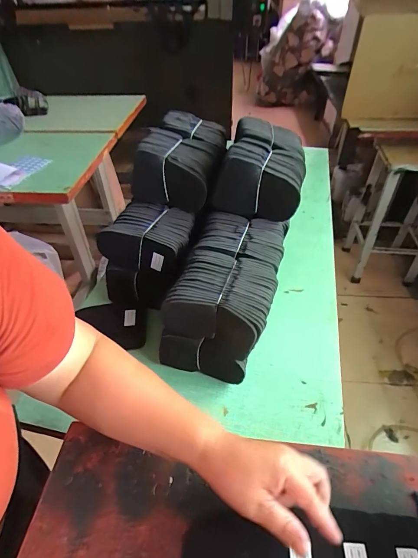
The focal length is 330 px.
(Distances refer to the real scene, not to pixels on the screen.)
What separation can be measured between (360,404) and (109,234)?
1.18 m

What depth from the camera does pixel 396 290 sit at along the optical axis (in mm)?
1720

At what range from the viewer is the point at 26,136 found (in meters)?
1.36

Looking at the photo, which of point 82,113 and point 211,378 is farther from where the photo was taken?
point 82,113

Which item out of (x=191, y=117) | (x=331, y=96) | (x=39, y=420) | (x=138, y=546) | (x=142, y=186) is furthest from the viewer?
(x=331, y=96)

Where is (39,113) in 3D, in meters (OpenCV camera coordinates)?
(-0.780, -0.760, 1.523)

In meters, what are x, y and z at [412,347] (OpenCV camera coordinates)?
(0.887, 0.300, 1.443)

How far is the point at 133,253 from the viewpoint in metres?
0.60

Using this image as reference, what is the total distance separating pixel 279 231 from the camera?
0.60 metres

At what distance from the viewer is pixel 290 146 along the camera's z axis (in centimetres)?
63.9

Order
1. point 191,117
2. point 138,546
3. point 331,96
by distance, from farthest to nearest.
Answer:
point 331,96 > point 191,117 > point 138,546

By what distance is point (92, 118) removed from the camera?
4.981ft

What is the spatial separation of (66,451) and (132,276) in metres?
0.32

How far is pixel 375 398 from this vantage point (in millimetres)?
1307

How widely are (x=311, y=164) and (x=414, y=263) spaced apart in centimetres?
85.5

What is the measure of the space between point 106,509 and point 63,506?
0.162 ft

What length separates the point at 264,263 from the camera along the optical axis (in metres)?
0.53

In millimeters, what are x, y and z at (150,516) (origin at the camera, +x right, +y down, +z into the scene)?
(-66, 266, 370)

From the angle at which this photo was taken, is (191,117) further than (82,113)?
No

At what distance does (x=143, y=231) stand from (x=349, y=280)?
151.1 centimetres

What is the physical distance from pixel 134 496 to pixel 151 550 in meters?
0.06

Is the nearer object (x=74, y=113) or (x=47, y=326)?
(x=47, y=326)

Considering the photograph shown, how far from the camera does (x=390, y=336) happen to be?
150.4cm
